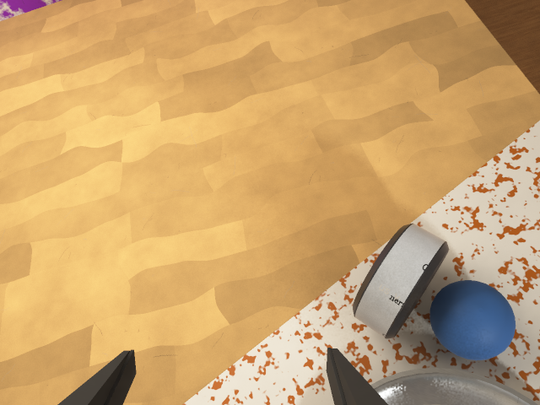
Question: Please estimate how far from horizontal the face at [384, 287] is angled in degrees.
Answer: 31

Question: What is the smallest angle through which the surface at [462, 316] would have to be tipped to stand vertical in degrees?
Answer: 65

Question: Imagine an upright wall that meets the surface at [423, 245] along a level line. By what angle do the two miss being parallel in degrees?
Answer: 65

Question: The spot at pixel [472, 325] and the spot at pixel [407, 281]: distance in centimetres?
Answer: 5.6

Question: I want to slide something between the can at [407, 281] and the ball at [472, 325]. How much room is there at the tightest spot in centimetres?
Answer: 0.9

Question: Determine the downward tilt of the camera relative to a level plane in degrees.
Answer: 60

